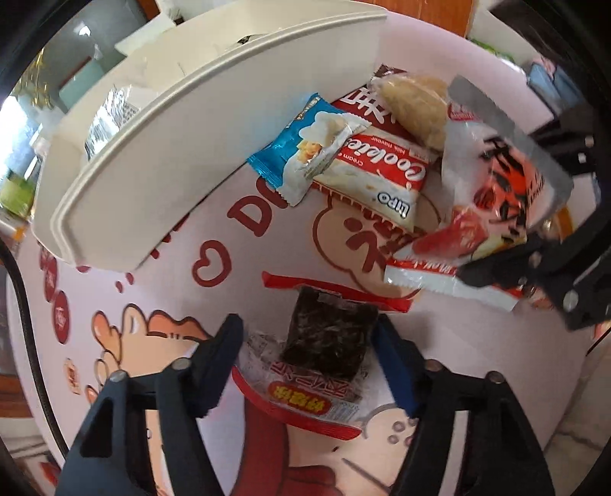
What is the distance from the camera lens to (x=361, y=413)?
4.28 inches

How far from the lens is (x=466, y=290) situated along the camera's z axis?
111mm

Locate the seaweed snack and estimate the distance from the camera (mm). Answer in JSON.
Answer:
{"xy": [328, 336], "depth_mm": 104}

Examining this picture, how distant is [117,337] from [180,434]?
0.480ft

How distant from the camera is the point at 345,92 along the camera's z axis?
0.170 metres

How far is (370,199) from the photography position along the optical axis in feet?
0.426

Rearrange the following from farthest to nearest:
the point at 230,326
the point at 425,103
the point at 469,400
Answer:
the point at 425,103 → the point at 230,326 → the point at 469,400

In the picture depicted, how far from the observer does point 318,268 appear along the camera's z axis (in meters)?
0.135

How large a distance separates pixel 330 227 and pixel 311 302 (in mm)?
53

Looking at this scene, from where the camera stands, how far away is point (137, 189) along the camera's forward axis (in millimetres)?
102

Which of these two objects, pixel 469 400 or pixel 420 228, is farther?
pixel 420 228

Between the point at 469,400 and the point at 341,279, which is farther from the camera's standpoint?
the point at 341,279

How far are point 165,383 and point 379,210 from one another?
0.134m

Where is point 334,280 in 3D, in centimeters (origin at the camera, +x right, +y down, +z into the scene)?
(1.7, 1.2, 13.2)

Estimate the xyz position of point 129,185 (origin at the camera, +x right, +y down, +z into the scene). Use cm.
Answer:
(-9.3, -3.9, 9.5)

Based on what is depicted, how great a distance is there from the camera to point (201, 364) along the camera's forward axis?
0.244 ft

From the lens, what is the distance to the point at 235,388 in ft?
0.389

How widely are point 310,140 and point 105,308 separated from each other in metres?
0.207
